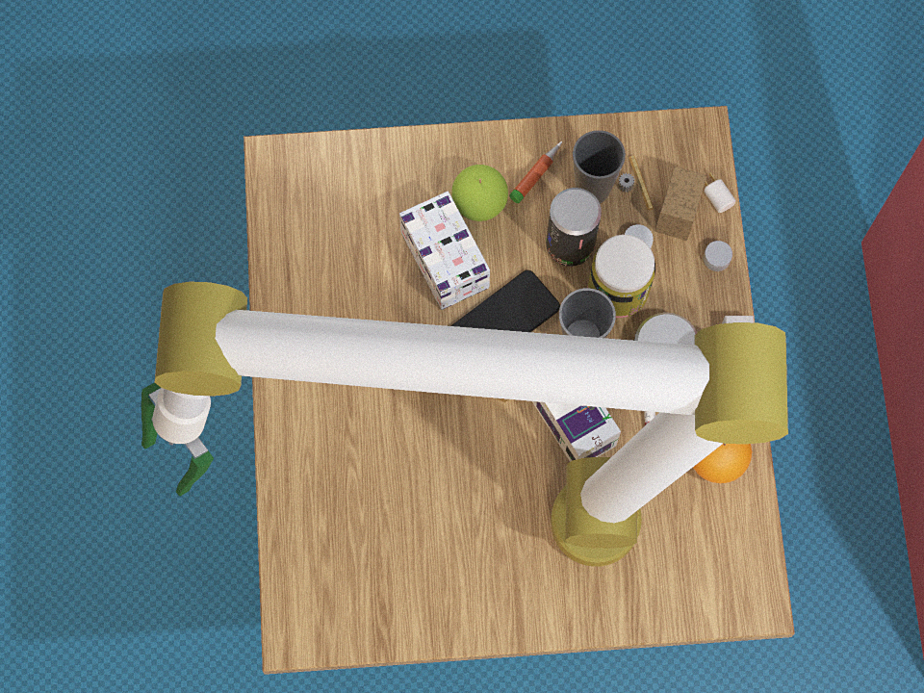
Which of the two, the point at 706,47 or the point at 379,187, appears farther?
the point at 706,47

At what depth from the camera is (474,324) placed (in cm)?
235.0

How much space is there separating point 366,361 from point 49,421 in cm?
135.5

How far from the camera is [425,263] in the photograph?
231.0 cm

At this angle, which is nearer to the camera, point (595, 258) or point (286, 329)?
point (286, 329)

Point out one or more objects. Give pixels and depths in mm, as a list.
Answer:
- cup (587, 314): 2340 mm
- jar (624, 272): 2266 mm

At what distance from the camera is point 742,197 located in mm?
3070

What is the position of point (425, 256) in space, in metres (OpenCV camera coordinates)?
(-0.047, -0.118, 2.313)

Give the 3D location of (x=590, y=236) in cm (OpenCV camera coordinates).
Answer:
(16.6, -14.3, 229.3)

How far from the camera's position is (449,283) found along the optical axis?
7.549 feet

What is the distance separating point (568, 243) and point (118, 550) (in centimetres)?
101.4

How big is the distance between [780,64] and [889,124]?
0.22 metres

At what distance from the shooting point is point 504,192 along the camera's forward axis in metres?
2.36

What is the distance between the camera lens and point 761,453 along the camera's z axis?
2.30m

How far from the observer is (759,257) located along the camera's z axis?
9.961ft

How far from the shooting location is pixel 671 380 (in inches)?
65.28

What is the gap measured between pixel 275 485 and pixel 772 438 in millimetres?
818

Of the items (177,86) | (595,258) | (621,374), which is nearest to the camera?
(621,374)
